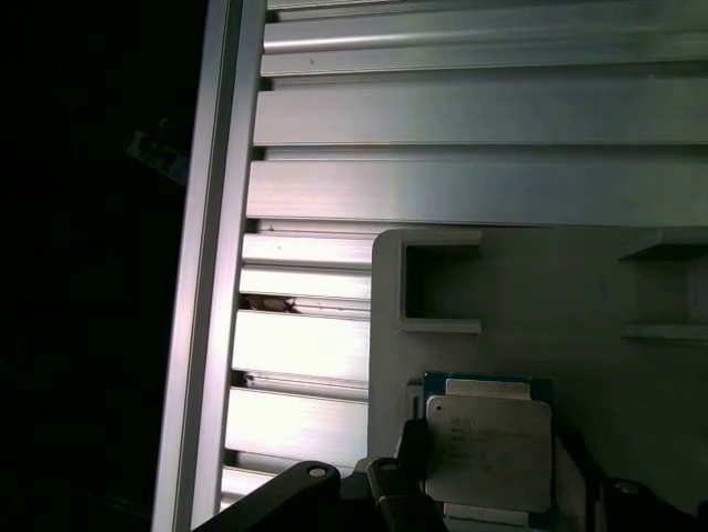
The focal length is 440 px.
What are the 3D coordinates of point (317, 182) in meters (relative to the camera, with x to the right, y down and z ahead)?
(-0.018, -0.042, 0.221)

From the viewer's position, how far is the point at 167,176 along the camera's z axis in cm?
118.1

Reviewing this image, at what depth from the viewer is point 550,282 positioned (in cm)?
18.0

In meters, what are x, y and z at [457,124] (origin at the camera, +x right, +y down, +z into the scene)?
(0.048, -0.066, 0.205)

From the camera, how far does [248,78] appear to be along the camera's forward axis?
0.23 meters

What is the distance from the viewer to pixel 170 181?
1.18 metres

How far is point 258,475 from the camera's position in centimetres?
21.1

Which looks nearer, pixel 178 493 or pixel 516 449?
pixel 516 449

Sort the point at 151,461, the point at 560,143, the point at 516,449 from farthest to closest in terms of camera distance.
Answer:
the point at 151,461 → the point at 560,143 → the point at 516,449

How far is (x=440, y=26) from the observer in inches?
8.38

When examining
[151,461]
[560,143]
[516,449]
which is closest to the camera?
[516,449]

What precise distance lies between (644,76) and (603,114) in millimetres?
22

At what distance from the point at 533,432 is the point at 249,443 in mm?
134

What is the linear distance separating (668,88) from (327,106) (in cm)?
15.0

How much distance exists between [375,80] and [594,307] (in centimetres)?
14.5

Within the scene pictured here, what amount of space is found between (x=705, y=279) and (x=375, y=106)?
0.16 m

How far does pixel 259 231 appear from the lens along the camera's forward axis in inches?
9.02

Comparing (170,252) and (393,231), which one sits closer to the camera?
(393,231)

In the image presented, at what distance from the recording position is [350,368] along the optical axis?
20.6cm

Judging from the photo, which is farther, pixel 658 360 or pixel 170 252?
pixel 170 252

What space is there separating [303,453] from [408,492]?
0.12 metres

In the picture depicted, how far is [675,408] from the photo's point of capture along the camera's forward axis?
165 mm

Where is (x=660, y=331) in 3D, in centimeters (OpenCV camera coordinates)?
(11.0, 2.3, 15.6)
